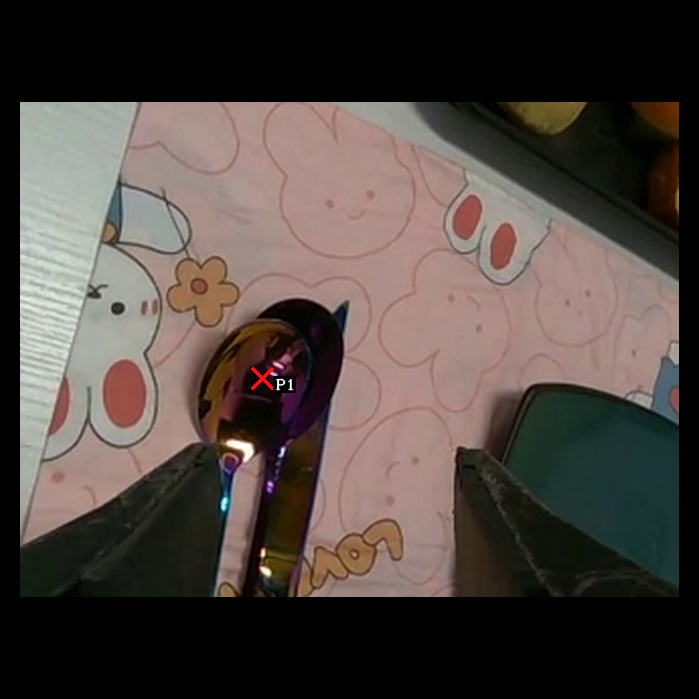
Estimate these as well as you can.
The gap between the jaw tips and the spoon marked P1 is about 12.7 centimeters.
